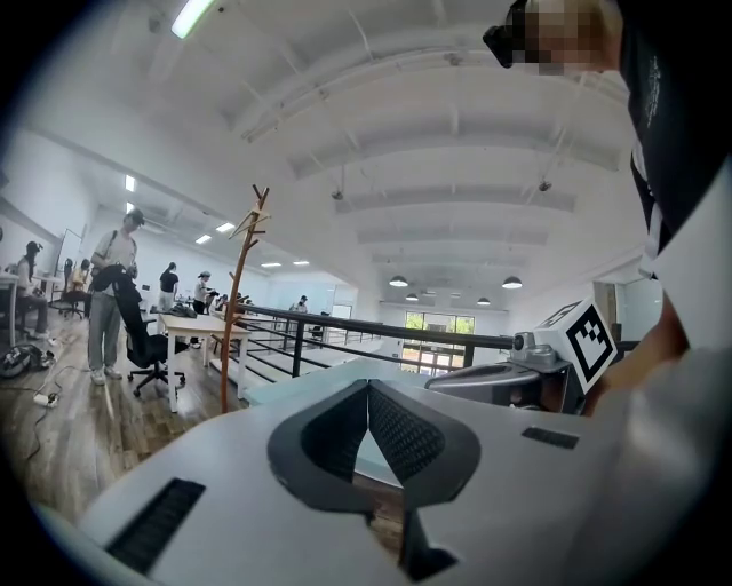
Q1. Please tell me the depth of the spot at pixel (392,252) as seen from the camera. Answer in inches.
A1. 233.8 inches

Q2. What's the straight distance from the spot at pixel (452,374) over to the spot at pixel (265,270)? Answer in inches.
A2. 255.0 inches

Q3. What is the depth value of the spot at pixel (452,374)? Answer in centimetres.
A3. 17.1 centimetres

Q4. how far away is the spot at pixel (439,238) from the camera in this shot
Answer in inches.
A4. 179.5 inches

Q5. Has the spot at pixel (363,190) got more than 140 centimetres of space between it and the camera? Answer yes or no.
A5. Yes

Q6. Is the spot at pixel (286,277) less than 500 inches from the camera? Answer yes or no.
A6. Yes

